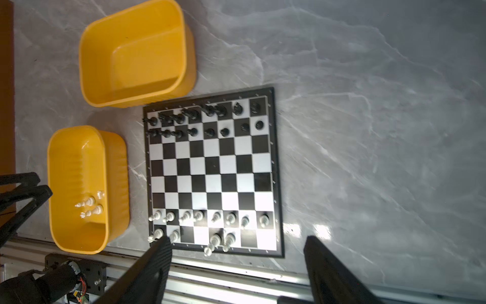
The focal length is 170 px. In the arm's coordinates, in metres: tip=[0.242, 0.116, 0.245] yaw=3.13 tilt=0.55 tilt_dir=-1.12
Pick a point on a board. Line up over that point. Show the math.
Board: at (210, 174)
Where the gripper would land: (267, 179)
Gap right in the image ≈ -0.111 m
Gap up in the image ≈ 0.005 m
Image right, in the arm's axes = (cos(yaw), sin(yaw)) = (cos(3.13), sin(3.13)) = (-1.000, 0.012)
Image up, in the arm's axes = (-sin(yaw), cos(yaw)) = (-0.012, -1.000)
Move = gap right × image right + gap up × image up = -0.111 × (-1.000, 0.012) + 0.005 × (-0.012, -1.000) = (0.111, -0.006) m
Goal = tip + move = (0.242, 0.116) + (0.111, -0.006) = (0.353, 0.110) m
Length of the move = √(0.111² + (-0.006)²) = 0.111 m
Lined up already (within 0.02 m)? 0.111 ≥ 0.02, so no
